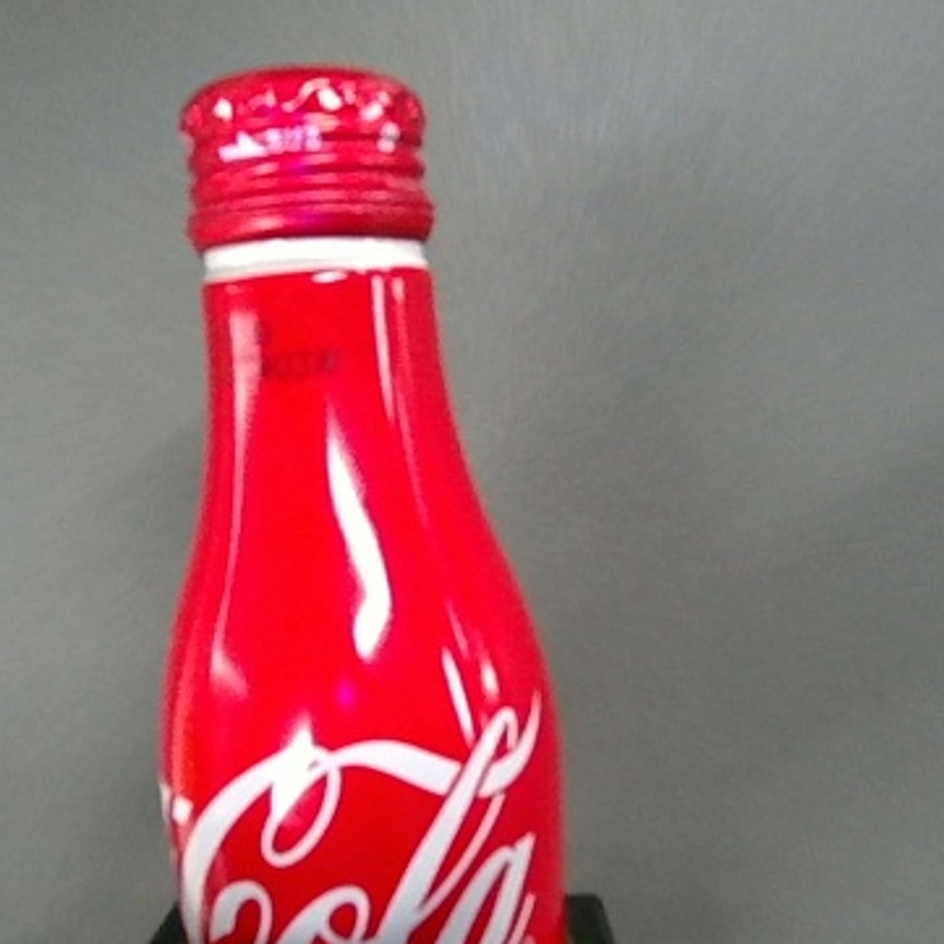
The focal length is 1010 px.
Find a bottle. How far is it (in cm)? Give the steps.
Location: (362, 804)
Edge pixels: (171, 652), (535, 641)
Apparent span = √((535 - 171)² + (652 - 641)²) = 364 px
Physical span ≈ 4.1 cm
Distance = focal length × physical span / apparent span = 1010 × 4.1 / 364 = 11.4 cm
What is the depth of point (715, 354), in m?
0.218
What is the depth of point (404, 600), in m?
0.105
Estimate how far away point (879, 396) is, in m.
0.223
